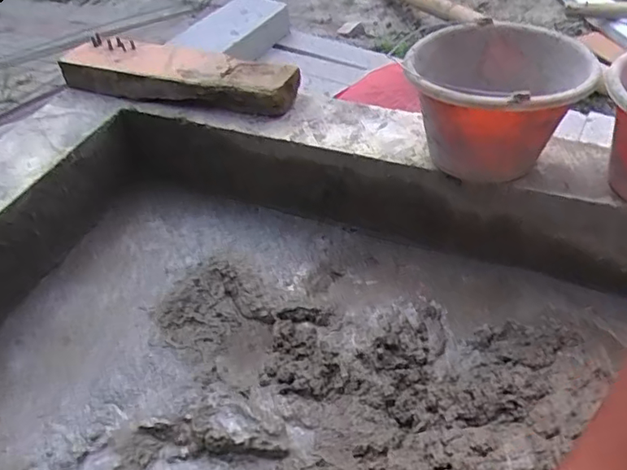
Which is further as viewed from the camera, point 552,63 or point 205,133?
point 205,133

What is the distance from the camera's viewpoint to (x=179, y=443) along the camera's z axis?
31.42 inches

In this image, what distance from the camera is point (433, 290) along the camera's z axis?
90.4 centimetres

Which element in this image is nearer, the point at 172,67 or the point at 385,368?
the point at 385,368

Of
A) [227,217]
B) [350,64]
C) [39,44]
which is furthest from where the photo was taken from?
[39,44]

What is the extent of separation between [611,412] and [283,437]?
22.05 inches

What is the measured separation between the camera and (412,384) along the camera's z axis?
80.5cm

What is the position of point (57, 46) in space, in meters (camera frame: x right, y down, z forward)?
(-1.023, -0.752, 2.231)

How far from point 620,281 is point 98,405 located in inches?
30.70

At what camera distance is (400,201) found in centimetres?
93.2

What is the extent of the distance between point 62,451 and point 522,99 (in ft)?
2.507

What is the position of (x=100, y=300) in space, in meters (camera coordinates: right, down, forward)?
(-0.353, 0.108, 0.925)

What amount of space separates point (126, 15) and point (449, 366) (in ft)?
8.091

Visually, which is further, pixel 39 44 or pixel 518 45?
pixel 39 44

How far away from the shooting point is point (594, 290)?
825 millimetres

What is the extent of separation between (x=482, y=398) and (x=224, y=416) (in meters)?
0.354

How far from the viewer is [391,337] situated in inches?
33.68

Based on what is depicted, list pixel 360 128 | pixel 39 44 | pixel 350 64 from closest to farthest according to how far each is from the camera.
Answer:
pixel 360 128 < pixel 350 64 < pixel 39 44

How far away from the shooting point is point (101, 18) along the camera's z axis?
2.600 meters

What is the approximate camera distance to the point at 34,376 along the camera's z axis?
837 millimetres

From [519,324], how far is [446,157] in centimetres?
27.1

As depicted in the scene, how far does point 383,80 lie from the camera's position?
4.480ft

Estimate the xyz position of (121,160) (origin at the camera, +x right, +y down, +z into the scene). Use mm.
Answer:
(-354, -137, 1032)
